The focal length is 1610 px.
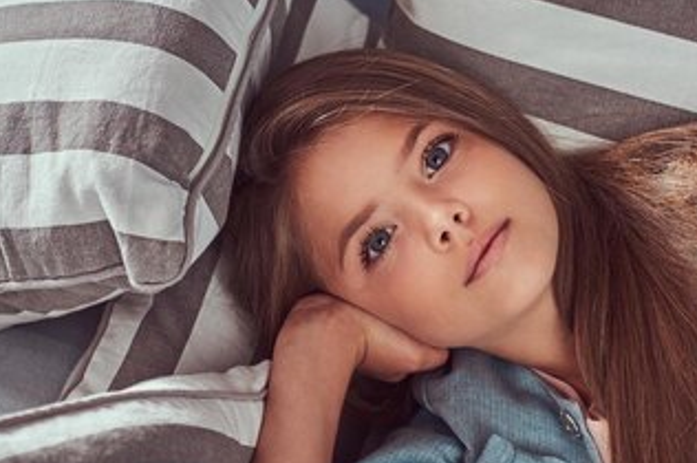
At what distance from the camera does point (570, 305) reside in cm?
125

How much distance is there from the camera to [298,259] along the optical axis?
4.12 ft

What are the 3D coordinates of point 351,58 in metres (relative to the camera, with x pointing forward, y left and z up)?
(1.27, 0.00, 0.14)

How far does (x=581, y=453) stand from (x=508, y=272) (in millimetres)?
154

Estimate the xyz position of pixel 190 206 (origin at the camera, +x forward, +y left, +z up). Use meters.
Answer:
(1.12, 0.11, 0.02)

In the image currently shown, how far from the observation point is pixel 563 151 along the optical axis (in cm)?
131

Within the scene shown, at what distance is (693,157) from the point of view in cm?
124

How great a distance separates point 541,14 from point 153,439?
50cm

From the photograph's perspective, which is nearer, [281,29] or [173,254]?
[173,254]

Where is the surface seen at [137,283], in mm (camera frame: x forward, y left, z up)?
(1105, 143, -35)

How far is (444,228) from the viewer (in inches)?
46.0

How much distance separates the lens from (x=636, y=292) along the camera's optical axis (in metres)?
1.21

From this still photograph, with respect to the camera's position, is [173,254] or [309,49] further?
[309,49]

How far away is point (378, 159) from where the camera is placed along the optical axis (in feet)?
3.96

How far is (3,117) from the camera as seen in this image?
1140 millimetres

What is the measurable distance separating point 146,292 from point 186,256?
4cm

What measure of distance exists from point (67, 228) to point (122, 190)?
5cm

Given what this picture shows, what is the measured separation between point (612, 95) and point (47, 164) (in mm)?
455

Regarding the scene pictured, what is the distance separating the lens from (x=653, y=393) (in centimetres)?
119

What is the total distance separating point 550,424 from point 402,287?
0.16 meters
